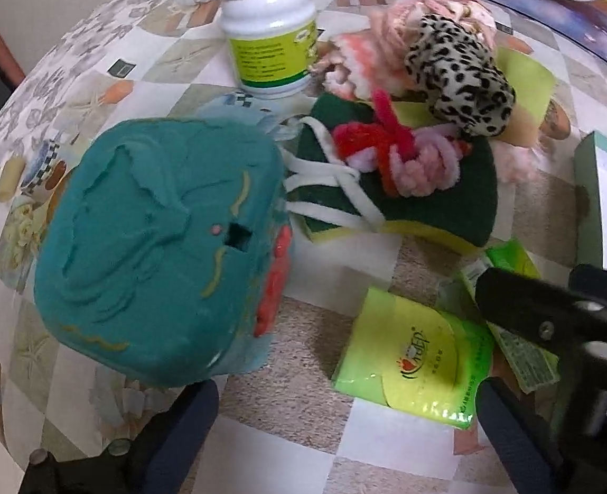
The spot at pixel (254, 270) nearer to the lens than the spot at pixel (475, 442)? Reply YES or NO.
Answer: YES
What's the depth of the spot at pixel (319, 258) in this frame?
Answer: 0.166 meters
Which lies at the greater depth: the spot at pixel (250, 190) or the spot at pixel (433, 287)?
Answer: the spot at pixel (433, 287)
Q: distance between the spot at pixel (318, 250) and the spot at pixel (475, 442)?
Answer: 0.130 meters
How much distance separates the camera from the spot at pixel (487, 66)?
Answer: 0.139 meters
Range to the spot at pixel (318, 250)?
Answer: 0.168 meters
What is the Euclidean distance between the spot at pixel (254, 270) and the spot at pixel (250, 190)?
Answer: 0.021 meters
